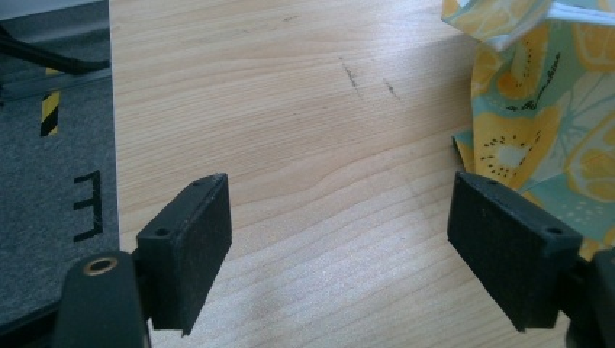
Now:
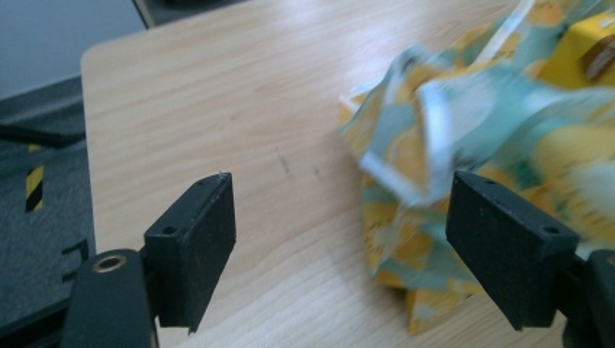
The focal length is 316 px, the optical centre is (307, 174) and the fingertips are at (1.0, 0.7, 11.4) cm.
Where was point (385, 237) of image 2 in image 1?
[511, 156]
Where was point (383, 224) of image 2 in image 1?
[508, 141]
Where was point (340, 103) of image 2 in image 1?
[429, 10]
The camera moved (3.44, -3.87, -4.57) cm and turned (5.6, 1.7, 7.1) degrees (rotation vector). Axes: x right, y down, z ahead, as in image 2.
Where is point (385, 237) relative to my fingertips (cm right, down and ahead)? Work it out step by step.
Match in image 1: (511, 156)
Lens distortion: small
Corrected for the turn = (511, 156) rotated by (-5.6, -1.7, -7.1) degrees = (495, 163)
Disparity in x = 495 − 385 = 110 px
Pixels from centre = 495 − 307 = 188 px
Depth = (focal length × move right − pixels from centre × move ahead) / disparity = (316 × 3.44 − 188 × (-4.57)) / 110 = (1087.04 − (-859.16)) / 110 = 1946.2 / 110 = 17.7 cm
Right of the camera = (x − centre x) × depth / focal length = (385 − 307) × 17.7 / 316 = 4.4 cm
Down from the camera = (y − centre y) × depth / focal length = (237 − 174) × 17.7 / 316 = 3.5 cm
From the fingertips = (right, down, depth) − fingertips = (4.4, 3.5, 17.7) − (1.0, 0.7, 11.4) = (3.4, 2.8, 6.3) cm
Between the fingers? no
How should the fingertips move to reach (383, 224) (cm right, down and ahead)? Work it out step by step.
Match in image 1: (508, 141)
Lens distortion: small
Corrected for the turn = (508, 141) rotated by (-5.6, -1.7, -7.1) degrees = (490, 149)
Disparity in x = 490 − 383 = 107 px
Pixels from centre = 490 − 307 = 183 px
Depth = (focal length × move right − pixels from centre × move ahead) / disparity = (316 × 3.44 − 183 × (-4.57)) / 107 = (1087.04 − (-836.31)) / 107 = 1923.35 / 107 = 18.0 cm
Right of the camera = (x − centre x) × depth / focal length = (383 − 307) × 18.0 / 316 = 4.3 cm
Down from the camera = (y − centre y) × depth / focal length = (224 − 174) × 18.0 / 316 = 2.8 cm
From the fingertips = (right, down, depth) − fingertips = (4.3, 2.8, 18.0) − (1.0, 0.7, 11.4) = (3.3, 2.1, 6.6) cm
Between the fingers? no
